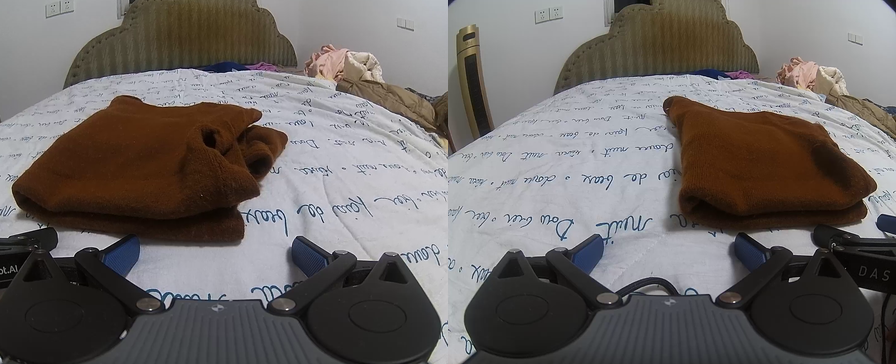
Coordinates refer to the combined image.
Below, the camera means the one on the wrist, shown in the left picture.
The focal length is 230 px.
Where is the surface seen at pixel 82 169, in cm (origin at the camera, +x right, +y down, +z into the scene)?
(-11.8, -1.1, 16.6)

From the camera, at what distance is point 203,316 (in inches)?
2.04

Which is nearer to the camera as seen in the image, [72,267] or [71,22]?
[72,267]

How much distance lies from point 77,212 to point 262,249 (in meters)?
0.138

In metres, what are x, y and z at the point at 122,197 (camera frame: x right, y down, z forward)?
(-0.067, 0.010, 0.143)

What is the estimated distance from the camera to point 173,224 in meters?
0.144

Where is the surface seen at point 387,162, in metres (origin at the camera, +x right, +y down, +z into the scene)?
(0.212, -0.025, 0.243)

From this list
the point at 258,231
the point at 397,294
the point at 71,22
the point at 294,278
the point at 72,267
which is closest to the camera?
the point at 397,294

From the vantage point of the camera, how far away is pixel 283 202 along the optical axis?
0.186 meters

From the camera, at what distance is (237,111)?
9.50 inches

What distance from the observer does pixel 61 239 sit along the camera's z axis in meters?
0.138

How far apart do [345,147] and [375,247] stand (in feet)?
0.564

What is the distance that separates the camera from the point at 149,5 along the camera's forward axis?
1039 mm

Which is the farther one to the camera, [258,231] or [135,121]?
[135,121]

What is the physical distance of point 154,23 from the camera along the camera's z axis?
1130mm

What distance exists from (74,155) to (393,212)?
0.294 m

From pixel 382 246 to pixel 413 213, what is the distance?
0.066m

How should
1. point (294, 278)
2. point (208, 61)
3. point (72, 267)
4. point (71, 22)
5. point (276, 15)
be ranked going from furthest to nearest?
point (276, 15)
point (208, 61)
point (71, 22)
point (294, 278)
point (72, 267)

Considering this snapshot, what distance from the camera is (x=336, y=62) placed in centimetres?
93.0

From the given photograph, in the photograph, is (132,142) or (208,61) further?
(208,61)

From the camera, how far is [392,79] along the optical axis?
1.487 metres

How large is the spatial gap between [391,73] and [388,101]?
1.667 meters

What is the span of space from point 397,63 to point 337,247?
2.193 meters
